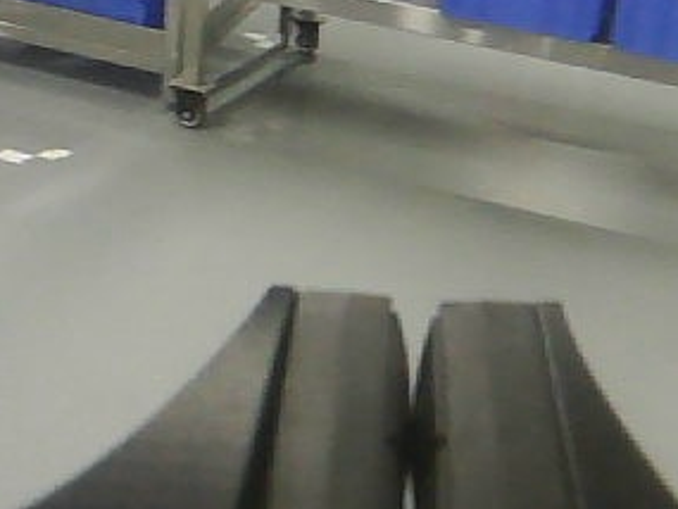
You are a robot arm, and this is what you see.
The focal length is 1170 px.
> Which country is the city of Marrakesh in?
Morocco
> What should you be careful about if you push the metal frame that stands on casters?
It may roll, so push slowly
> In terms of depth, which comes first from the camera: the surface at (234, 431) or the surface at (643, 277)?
the surface at (234, 431)
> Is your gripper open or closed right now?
My gripper is closed or very nearly closed, with only a thin gap between the fingers.
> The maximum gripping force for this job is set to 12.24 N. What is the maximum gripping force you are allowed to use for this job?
The maximum gripping force is 12.24 N.
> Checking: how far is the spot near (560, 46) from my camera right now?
218 cm
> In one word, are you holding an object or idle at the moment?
Idle
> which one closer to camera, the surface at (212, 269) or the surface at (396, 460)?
the surface at (396, 460)
